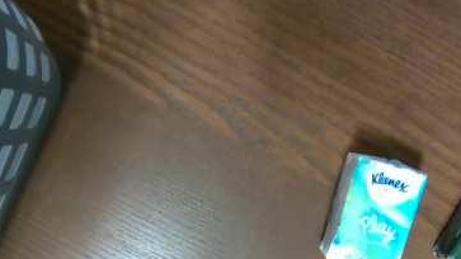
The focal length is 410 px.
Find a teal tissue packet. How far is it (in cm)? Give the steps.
Location: (381, 185)
Edge pixels: (334, 201), (412, 225)
Size in pixels = √((412 − 334)² + (225 − 201)²) = 82 px
Actual size ≈ 5.3 cm
Depth = focal length × actual size / size in pixels = 410 × 5.3 / 82 = 26.5 cm
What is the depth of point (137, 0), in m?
0.299
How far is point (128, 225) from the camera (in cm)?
31.5
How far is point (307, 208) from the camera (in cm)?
30.7
